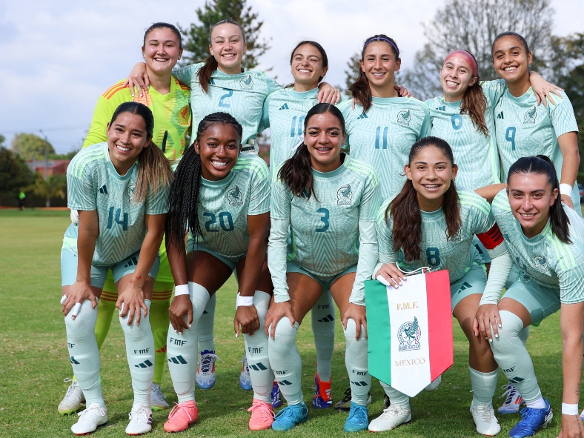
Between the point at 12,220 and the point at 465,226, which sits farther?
the point at 12,220

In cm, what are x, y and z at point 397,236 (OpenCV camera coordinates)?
(61, 10, 392)

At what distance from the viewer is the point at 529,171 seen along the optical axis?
11.6ft

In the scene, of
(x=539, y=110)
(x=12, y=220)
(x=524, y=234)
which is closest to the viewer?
(x=524, y=234)

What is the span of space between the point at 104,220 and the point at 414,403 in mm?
2329

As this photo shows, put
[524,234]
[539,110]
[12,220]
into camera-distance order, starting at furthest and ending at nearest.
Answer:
[12,220] → [539,110] → [524,234]

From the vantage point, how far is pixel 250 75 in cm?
506

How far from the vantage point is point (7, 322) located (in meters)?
7.47

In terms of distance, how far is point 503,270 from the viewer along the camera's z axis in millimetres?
3996

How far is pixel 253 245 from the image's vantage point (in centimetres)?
427

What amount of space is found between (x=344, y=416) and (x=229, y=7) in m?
33.0

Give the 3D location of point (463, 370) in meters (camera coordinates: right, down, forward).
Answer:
(1.38, 1.22, 5.41)

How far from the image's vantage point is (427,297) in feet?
12.4

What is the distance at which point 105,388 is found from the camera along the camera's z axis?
5.08m

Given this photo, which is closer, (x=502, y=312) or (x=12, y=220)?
(x=502, y=312)

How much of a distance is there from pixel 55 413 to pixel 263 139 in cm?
2854

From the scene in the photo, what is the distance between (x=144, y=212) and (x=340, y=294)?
131 cm

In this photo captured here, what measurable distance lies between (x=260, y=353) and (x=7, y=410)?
1641mm

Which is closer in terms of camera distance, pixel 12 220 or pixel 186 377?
pixel 186 377

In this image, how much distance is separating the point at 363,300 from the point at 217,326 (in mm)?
3646

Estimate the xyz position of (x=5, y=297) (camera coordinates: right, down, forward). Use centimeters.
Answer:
(-368, 101, 918)

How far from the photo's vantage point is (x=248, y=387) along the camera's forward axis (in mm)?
5071

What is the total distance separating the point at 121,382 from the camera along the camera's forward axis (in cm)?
524
